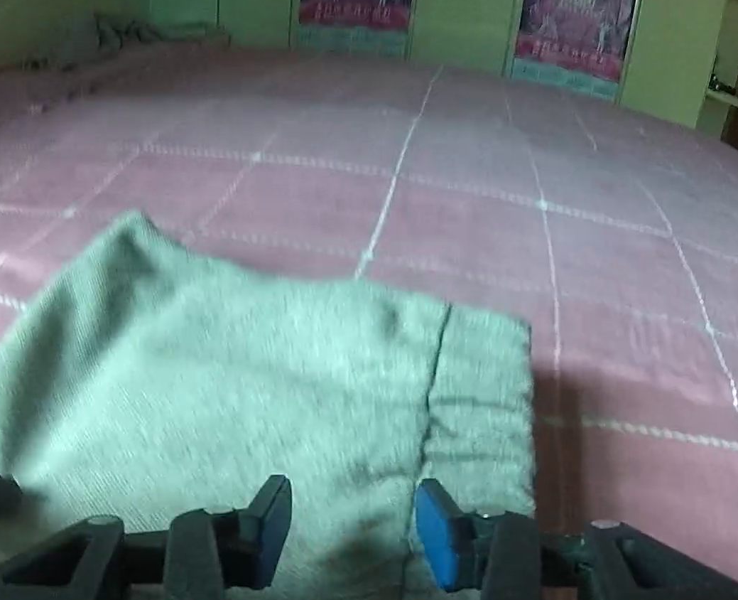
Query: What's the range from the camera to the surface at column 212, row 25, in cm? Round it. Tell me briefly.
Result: Around 182 centimetres.
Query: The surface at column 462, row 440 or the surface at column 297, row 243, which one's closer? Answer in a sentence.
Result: That would be the surface at column 462, row 440.
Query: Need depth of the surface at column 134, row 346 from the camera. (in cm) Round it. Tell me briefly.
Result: Looks like 28 centimetres.
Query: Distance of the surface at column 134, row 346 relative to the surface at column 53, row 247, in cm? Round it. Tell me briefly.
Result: 22 centimetres or so.
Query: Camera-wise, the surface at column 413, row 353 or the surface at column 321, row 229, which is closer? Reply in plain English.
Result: The surface at column 413, row 353, by the look of it.
